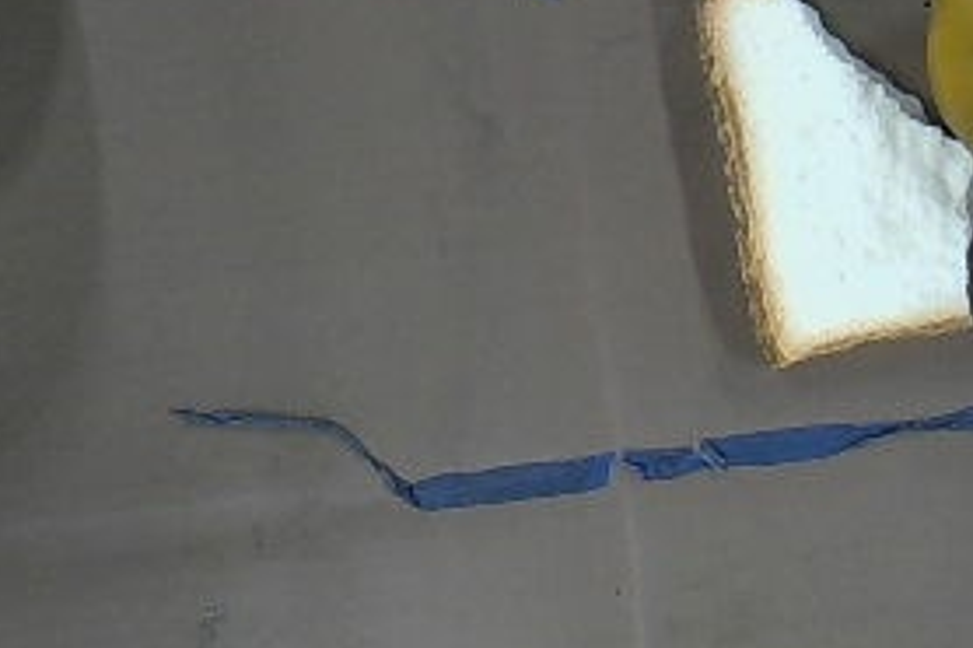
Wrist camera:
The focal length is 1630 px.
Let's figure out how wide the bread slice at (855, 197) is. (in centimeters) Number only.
6.1
